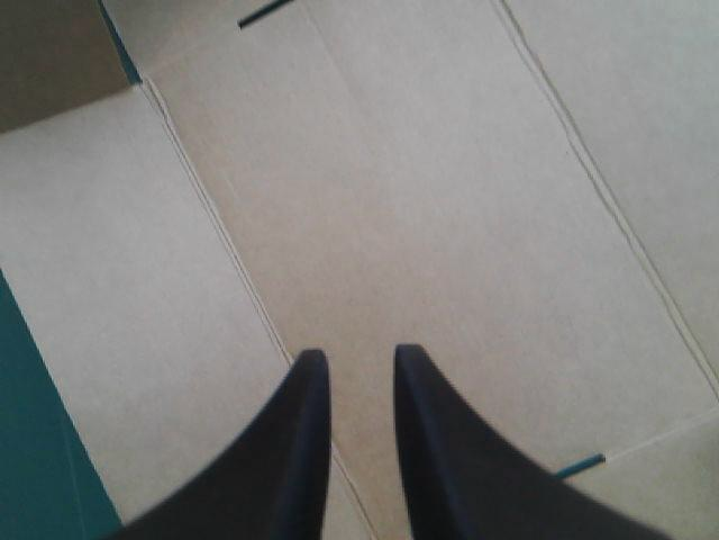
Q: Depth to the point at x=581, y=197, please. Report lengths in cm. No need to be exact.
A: 27 centimeters.
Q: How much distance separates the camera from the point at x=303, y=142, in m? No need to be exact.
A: 0.29 meters.
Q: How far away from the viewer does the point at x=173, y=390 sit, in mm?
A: 296 millimeters.
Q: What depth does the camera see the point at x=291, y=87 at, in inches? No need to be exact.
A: 11 inches.
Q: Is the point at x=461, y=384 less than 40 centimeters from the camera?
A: Yes.
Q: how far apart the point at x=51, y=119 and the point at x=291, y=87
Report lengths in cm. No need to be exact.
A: 14 centimeters.
